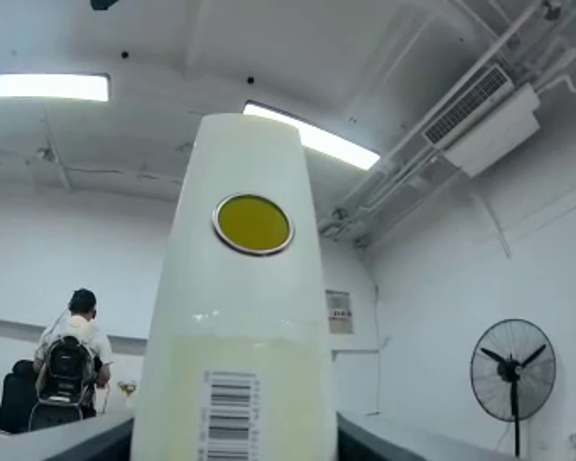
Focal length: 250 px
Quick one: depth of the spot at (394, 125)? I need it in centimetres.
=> 260.2 cm
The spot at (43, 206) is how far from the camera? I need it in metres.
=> 2.092 m
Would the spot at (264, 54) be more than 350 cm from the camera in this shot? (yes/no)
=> No
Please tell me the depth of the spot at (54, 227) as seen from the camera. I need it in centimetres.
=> 204.8 cm
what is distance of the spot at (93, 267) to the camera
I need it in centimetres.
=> 204.0 cm
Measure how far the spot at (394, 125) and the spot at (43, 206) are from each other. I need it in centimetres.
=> 386.0 cm
